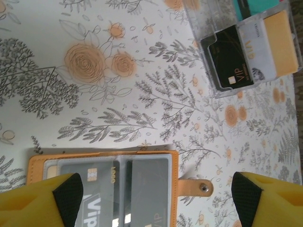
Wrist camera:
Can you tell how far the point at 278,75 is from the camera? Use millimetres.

273 millimetres, roughly.

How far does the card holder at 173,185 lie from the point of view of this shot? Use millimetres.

About 225 millimetres.

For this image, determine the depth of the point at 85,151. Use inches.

Maybe 7.0 inches.

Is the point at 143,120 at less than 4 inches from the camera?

No

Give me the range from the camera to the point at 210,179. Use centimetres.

Roughly 28.5 centimetres from the viewpoint.

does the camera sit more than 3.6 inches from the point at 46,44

Yes

